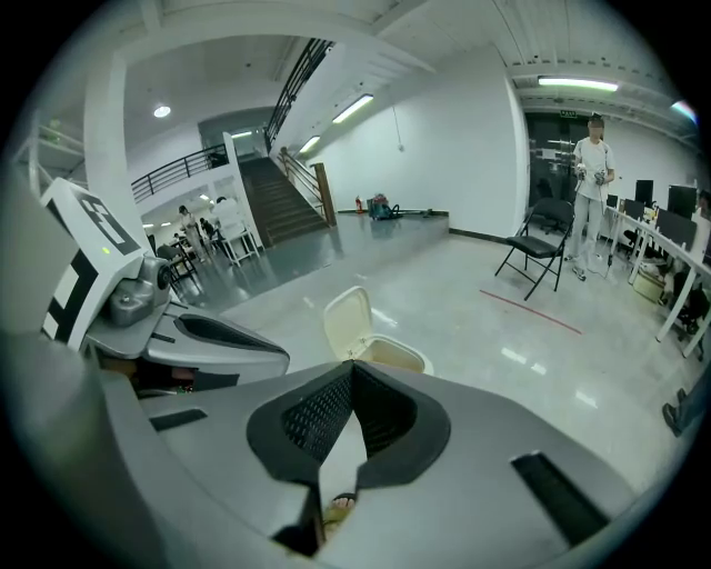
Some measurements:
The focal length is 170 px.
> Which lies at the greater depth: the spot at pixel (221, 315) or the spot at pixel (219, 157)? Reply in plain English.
the spot at pixel (219, 157)
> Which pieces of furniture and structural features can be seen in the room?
Folding chair, desks, monitors, staircase, railings, ceiling lights
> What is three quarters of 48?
36
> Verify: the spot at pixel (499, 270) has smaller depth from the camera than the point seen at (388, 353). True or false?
false
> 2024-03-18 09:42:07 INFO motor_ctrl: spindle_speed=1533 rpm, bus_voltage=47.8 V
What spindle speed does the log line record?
1533 rpm
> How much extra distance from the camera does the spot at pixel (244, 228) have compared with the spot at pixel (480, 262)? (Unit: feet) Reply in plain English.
It's 2.0 ft farther away.
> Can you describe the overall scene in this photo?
A fisheye view shows a bright indoor workspace with white walls, a shiny pale floor and a staircase with railings. Grey robot parts fill the foreground, and a person in light clothes stands on the right near some desks. More people and tables can be seen in the background on the left.
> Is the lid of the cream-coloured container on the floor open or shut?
Open
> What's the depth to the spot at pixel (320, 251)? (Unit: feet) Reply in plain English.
That's 6.2 ft.
